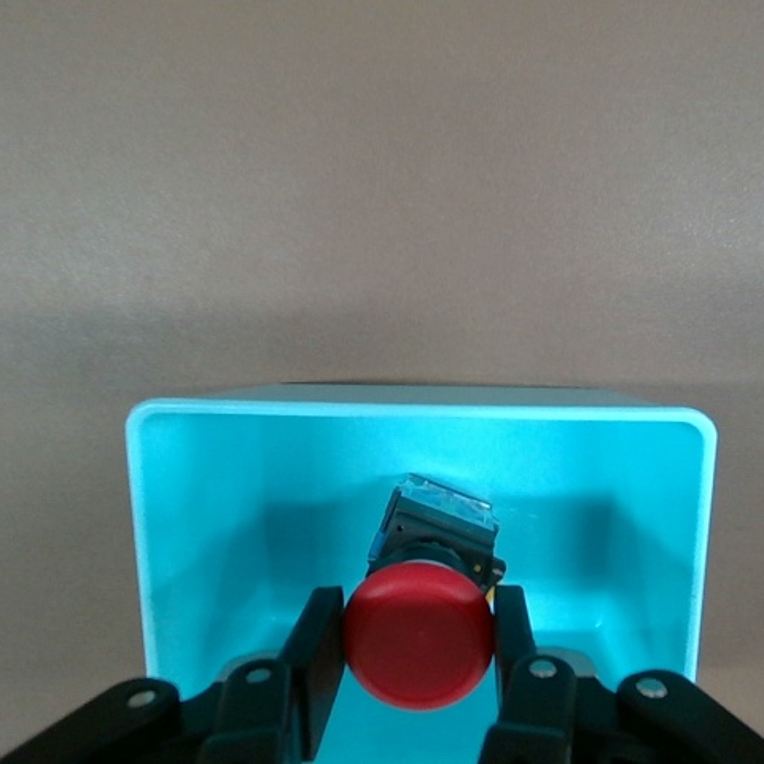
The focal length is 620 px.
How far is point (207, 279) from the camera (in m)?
0.21
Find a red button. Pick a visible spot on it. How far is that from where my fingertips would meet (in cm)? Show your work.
Where the fingertips would meet: pixel (418, 622), depth ≈ 16.4 cm
Red button: pixel (417, 627), depth ≈ 14.4 cm
Forward = object depth − fingertip depth = 14.4 − 16.4 = -2.0 cm
Right of the fingertips ≈ 0.1 cm
Down from the fingertips ≈ -0.6 cm
Straight-line distance = √(forward² + right² + down²) = √((-2.0)² + 0.1² + (-0.6)²) = 2.1 cm
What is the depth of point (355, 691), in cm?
19.9
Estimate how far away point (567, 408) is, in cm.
14.9
